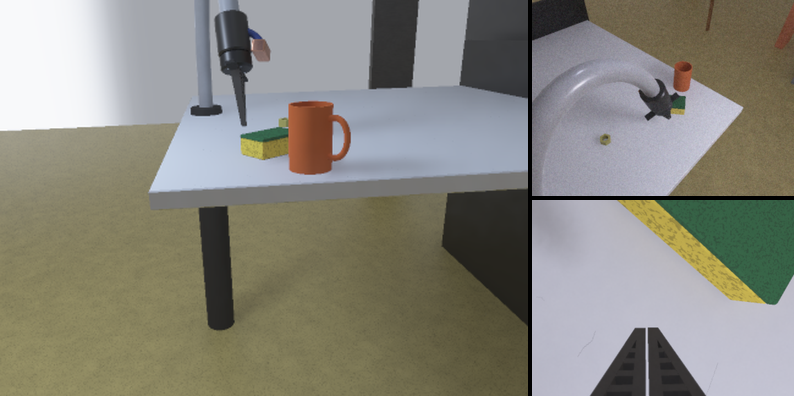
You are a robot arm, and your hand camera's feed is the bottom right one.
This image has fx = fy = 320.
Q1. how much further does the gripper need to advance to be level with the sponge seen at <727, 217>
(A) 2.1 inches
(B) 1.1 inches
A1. B

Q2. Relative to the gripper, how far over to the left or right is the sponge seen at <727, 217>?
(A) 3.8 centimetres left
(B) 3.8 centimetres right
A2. B

